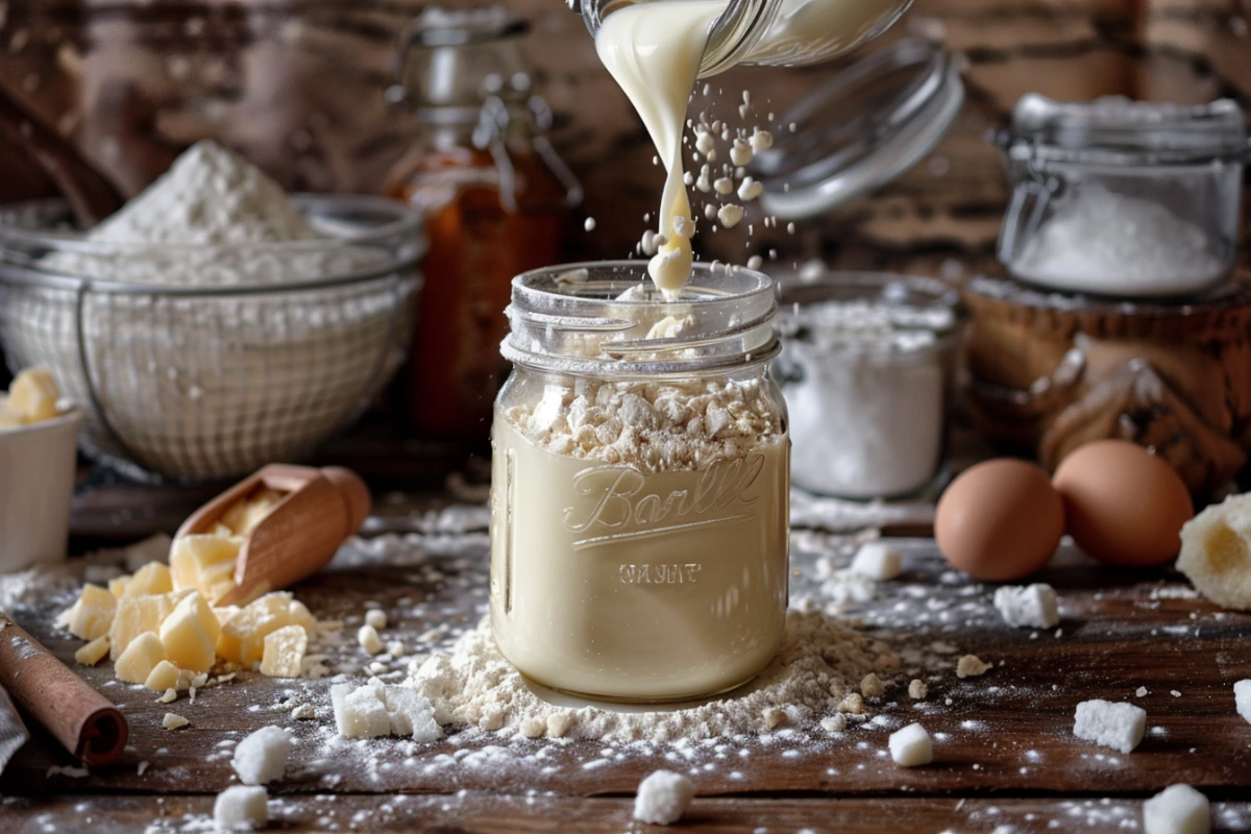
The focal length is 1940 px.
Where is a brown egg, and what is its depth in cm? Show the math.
Pixel: (1124, 503)
Opposite edges: (1068, 457), (1180, 547)
Apparent span = sqrt((1180 - 1068)^2 + (547 - 457)^2) = 144 px
Actual span ≈ 4.8 cm
Distance = focal length * actual span / apparent span = 1940 * 4.8 / 144 = 64.7 cm
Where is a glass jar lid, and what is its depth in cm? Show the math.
Pixel: (859, 130)
Opposite edges: (762, 202), (952, 60)
Apparent span = sqrt((952 - 762)^2 + (202 - 60)^2) = 237 px
Actual span ≈ 9.2 cm
Distance = focal length * actual span / apparent span = 1940 * 9.2 / 237 = 75.3 cm
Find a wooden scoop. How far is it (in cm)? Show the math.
Pixel: (288, 524)
Opposite edges: (218, 602), (363, 482)
Apparent span = sqrt((363 - 218)^2 + (602 - 482)^2) = 188 px
Actual span ≈ 6.2 cm
Distance = focal length * actual span / apparent span = 1940 * 6.2 / 188 = 64.0 cm
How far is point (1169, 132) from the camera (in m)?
0.69
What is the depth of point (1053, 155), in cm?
70.4
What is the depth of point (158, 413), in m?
0.69
